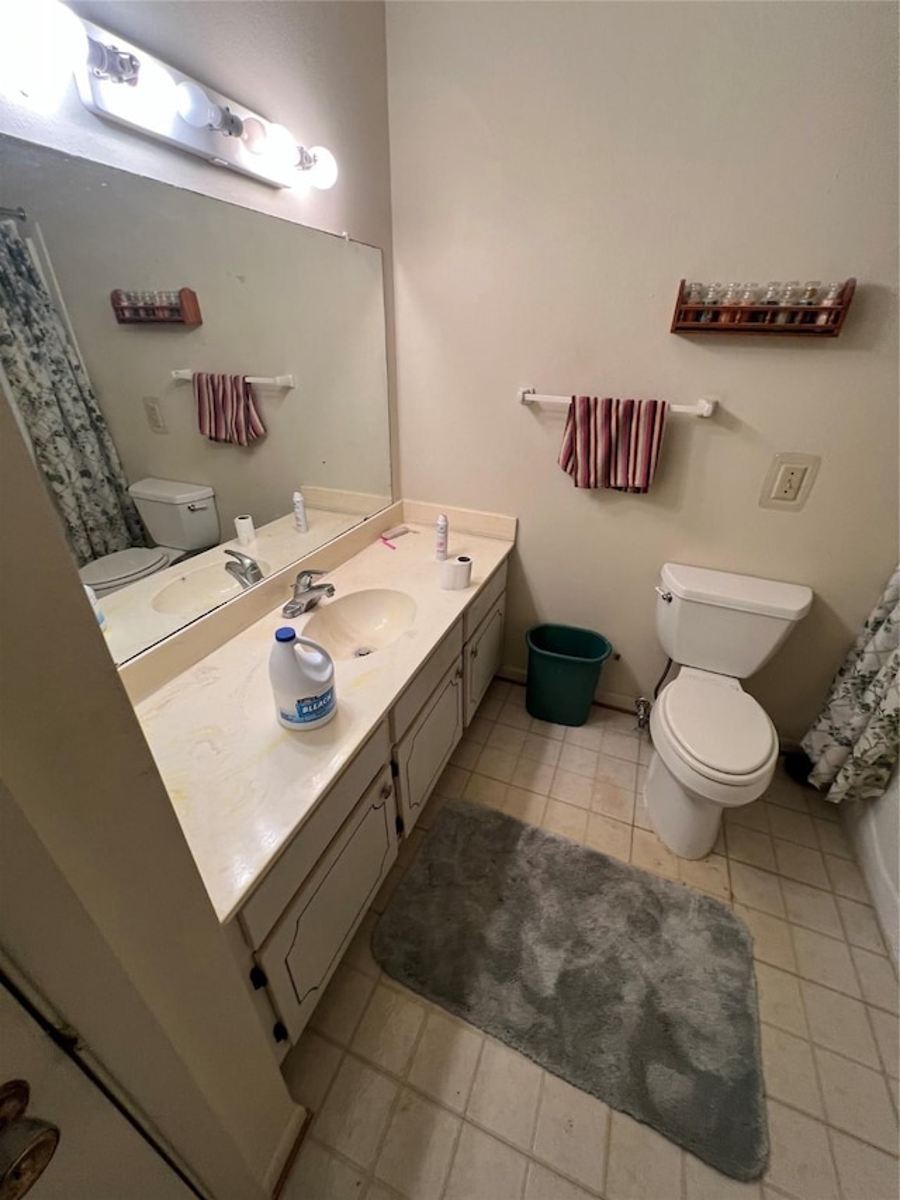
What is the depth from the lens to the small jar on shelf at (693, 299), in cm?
133.2
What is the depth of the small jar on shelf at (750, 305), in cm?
128.0
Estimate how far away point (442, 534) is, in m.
1.660
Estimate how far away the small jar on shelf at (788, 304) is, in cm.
124.9
